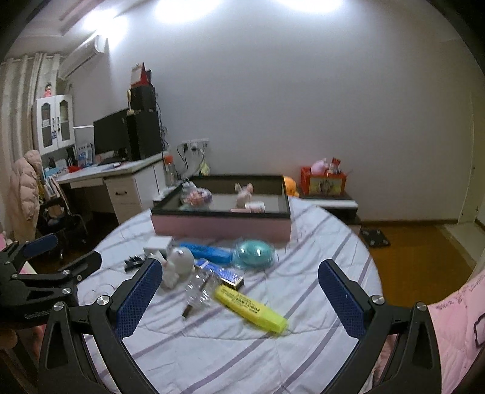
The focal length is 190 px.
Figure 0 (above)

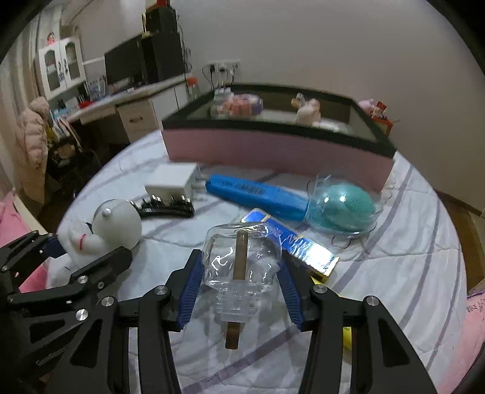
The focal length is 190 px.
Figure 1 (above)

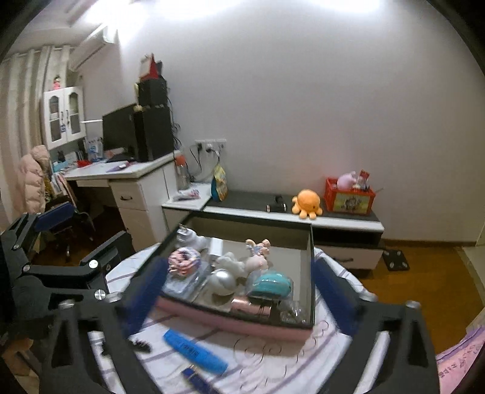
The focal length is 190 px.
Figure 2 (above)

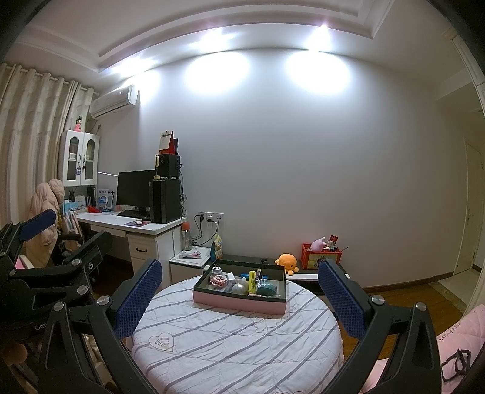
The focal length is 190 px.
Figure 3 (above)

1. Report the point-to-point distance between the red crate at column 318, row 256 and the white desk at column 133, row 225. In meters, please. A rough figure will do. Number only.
1.48
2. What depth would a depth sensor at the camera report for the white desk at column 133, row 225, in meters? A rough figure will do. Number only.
1.29
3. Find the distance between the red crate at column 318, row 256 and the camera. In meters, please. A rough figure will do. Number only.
1.36
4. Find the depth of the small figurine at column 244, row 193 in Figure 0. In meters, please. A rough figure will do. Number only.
0.42
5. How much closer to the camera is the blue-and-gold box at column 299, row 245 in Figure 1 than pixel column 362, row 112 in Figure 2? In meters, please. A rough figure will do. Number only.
0.80
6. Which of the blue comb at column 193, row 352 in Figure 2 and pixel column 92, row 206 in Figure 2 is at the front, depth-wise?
blue comb at column 193, row 352 in Figure 2
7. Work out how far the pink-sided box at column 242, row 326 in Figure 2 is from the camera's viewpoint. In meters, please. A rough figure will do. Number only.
0.21
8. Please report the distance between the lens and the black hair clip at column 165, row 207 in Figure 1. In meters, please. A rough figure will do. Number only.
0.16
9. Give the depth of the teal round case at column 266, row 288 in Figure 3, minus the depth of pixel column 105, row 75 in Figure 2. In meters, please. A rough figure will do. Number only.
-0.67
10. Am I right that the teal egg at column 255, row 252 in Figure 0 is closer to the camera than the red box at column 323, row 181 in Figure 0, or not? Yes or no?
Yes
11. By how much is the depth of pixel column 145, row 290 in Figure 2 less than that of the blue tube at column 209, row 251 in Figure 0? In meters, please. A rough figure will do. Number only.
0.22
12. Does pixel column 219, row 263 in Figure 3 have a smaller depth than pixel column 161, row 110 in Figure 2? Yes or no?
Yes
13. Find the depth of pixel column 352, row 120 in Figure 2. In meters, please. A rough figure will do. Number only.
0.97
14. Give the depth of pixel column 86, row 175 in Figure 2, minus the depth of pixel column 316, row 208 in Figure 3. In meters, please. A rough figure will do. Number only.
-0.47
